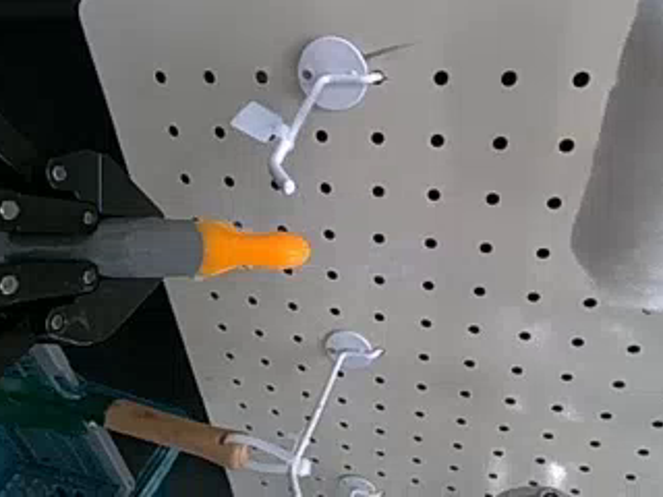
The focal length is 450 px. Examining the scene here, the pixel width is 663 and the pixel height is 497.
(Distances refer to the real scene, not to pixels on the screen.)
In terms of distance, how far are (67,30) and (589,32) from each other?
0.854ft

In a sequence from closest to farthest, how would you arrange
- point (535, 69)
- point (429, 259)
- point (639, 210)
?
point (639, 210)
point (535, 69)
point (429, 259)

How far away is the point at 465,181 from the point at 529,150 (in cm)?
3.2

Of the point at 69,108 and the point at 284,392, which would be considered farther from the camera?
the point at 284,392

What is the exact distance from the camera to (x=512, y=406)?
29.2 cm

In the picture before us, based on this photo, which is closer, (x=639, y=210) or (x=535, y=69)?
(x=639, y=210)

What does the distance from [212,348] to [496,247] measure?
0.223m

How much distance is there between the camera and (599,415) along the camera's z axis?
275 millimetres

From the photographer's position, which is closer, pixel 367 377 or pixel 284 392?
pixel 367 377

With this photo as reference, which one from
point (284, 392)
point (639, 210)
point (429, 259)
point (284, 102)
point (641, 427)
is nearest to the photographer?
point (639, 210)

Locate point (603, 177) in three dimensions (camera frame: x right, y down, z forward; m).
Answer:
(0.072, -0.019, 0.116)

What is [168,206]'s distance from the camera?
0.283 m

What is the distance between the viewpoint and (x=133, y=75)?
9.51 inches

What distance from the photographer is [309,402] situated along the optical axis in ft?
1.144

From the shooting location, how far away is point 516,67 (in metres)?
0.187

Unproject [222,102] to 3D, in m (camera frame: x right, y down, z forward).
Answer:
(-0.057, -0.076, 0.235)

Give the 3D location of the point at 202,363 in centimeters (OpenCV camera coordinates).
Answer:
(-10.3, 9.2, 35.9)

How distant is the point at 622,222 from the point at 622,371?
186 millimetres

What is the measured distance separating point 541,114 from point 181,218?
21.3 centimetres

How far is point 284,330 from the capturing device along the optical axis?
31.2 centimetres

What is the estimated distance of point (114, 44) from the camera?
235mm

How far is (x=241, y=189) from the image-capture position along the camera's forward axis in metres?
0.260

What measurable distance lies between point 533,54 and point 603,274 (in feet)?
0.351
